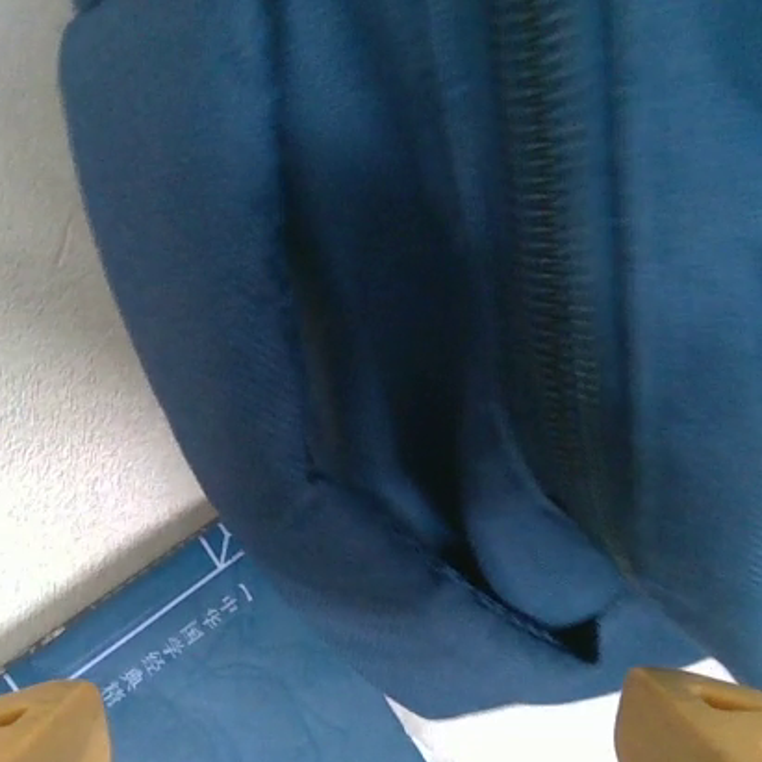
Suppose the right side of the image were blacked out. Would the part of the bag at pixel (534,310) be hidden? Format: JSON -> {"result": "yes"}
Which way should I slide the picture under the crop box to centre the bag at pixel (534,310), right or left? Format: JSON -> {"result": "left"}
